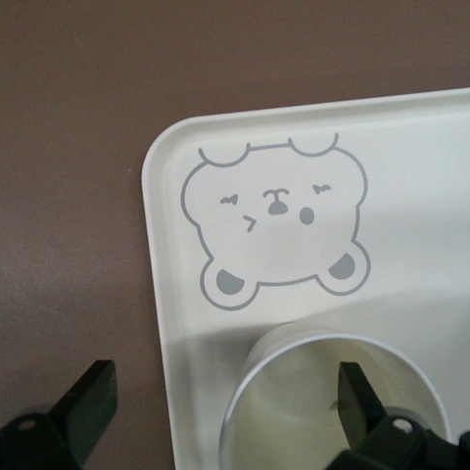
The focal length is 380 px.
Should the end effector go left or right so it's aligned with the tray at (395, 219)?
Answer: right
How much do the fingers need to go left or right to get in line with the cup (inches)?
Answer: right by 1.0
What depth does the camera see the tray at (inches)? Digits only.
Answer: 8.4
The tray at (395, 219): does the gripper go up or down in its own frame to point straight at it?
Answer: up
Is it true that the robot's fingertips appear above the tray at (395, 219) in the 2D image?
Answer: no
